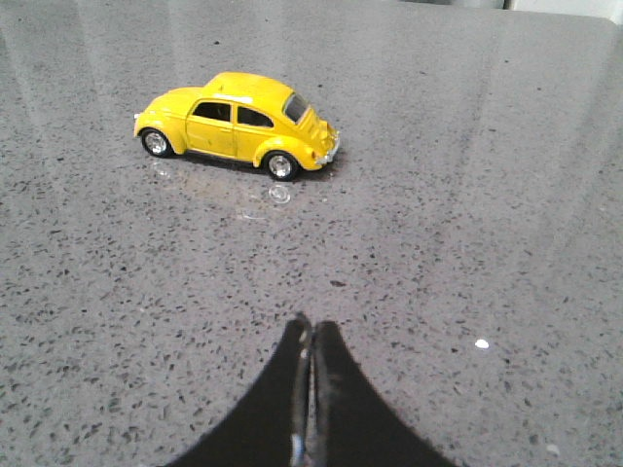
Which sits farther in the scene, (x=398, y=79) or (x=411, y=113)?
(x=398, y=79)

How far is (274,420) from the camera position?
73mm

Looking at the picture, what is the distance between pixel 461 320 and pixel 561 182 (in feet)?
0.427

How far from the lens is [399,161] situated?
274 mm

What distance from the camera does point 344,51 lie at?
423 mm

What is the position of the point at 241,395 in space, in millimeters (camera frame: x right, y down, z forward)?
(-23, 54, 151)

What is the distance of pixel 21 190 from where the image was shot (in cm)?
23.1

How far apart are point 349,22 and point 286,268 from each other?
37.7 cm

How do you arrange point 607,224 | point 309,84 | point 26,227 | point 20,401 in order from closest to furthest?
point 20,401 < point 26,227 < point 607,224 < point 309,84

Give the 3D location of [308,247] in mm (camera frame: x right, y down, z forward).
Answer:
(-3, 11, 210)

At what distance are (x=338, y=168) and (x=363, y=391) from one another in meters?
0.191

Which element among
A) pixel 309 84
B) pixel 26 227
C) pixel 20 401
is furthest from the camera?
pixel 309 84

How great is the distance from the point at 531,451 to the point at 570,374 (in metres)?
0.036

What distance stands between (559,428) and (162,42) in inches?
15.82

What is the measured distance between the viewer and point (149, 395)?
0.490 ft

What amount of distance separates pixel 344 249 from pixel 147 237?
8.6 centimetres

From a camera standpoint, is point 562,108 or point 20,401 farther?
point 562,108

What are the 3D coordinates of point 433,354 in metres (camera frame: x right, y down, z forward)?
(0.041, 0.046, 0.167)

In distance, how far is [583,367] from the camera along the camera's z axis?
0.546 ft

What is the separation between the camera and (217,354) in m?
0.163

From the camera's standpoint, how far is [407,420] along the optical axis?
0.147 meters

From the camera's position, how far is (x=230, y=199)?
23.5cm

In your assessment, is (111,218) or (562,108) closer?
(111,218)
